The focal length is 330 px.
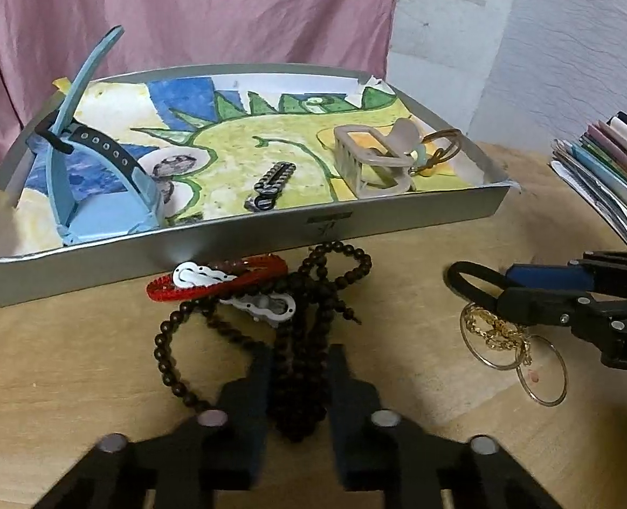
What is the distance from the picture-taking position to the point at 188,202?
0.597ft

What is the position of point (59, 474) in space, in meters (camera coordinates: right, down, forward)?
(-0.093, 0.080, 0.074)

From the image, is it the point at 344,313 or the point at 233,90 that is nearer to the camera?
the point at 344,313

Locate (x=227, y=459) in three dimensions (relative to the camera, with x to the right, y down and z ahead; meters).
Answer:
(-0.019, 0.046, 0.063)

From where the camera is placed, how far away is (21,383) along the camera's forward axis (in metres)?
0.09

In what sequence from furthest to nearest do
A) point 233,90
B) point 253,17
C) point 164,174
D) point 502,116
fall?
point 502,116 → point 253,17 → point 233,90 → point 164,174

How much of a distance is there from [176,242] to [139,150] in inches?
5.28

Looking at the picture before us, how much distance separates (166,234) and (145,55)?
70.0 centimetres

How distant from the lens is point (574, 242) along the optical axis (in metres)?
0.26

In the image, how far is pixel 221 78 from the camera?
305mm

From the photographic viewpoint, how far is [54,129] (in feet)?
0.32

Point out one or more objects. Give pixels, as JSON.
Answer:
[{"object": "pale wall", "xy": [579, 64]}]

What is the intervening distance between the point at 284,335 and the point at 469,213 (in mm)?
162

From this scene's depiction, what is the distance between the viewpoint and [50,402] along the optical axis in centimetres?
9.1

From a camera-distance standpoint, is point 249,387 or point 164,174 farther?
point 164,174

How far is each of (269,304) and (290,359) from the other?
25 millimetres

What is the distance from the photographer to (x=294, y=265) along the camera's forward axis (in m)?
0.17

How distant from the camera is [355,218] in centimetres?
16.9
